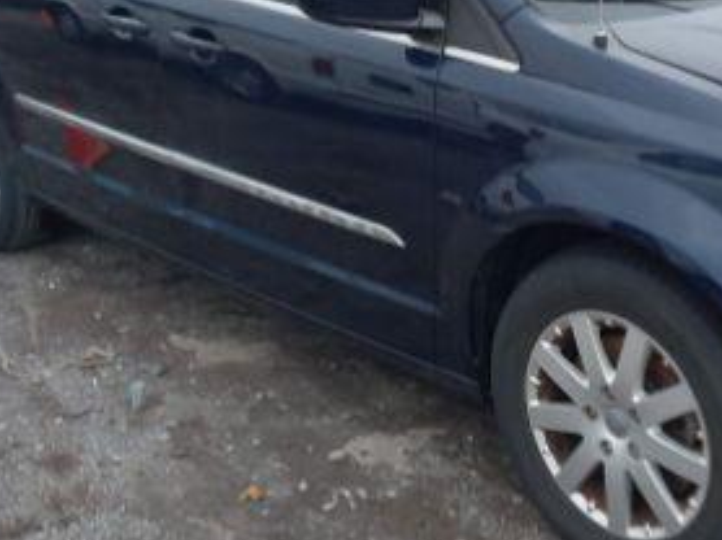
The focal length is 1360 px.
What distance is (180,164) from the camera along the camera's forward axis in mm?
4055

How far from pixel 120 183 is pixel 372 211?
1.29m

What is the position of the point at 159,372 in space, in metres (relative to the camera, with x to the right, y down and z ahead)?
(-0.62, 0.31, 4.34)

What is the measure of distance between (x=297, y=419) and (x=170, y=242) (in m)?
0.73

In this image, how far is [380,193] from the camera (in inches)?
132

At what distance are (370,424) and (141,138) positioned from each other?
1.13 meters

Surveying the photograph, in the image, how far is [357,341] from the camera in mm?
3673

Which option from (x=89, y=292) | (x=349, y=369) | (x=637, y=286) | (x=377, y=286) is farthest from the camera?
(x=89, y=292)

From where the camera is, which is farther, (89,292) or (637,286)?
(89,292)

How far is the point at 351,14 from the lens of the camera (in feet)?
10.1

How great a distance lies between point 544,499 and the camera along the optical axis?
10.5ft

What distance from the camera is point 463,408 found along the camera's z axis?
395 centimetres

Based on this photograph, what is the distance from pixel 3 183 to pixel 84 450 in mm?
1635

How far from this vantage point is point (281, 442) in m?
3.85

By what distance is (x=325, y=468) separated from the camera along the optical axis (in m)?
3.70

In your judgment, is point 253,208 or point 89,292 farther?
point 89,292

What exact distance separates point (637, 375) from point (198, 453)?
1442 mm

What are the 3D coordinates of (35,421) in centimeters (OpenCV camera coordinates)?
(-93, 43, 409)

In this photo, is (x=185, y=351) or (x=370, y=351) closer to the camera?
(x=370, y=351)

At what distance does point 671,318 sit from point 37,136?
110 inches

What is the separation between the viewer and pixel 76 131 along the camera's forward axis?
4547 millimetres

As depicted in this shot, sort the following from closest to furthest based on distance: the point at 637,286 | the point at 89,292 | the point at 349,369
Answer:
the point at 637,286 < the point at 349,369 < the point at 89,292

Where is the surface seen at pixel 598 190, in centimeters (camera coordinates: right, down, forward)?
(49, -16, 277)
